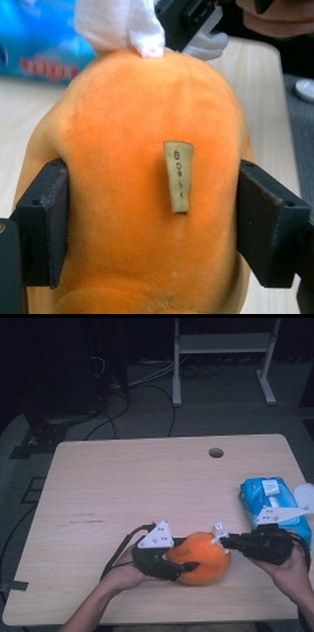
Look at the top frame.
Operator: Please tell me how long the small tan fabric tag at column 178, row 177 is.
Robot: 1.9 centimeters.
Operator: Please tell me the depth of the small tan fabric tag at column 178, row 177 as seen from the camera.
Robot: 7.7 centimeters.
